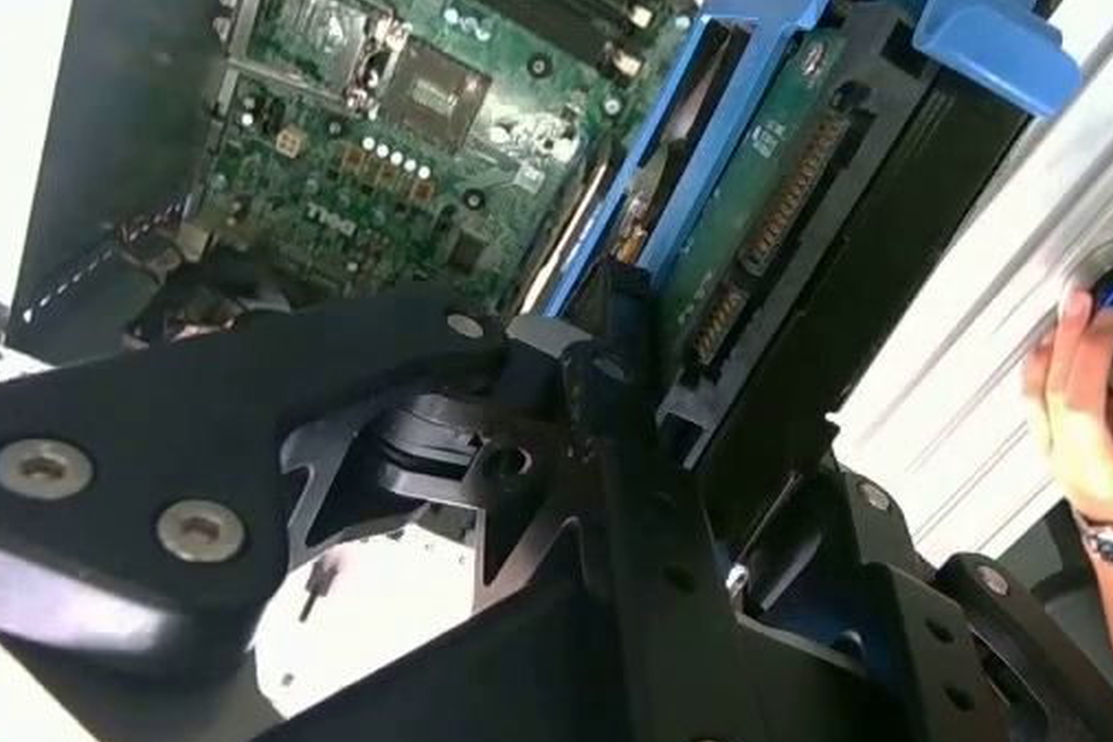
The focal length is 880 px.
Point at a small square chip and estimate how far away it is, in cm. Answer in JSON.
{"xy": [433, 95], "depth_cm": 41.2}
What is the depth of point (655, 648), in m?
0.072
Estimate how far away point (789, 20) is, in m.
0.135
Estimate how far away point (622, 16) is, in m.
0.382
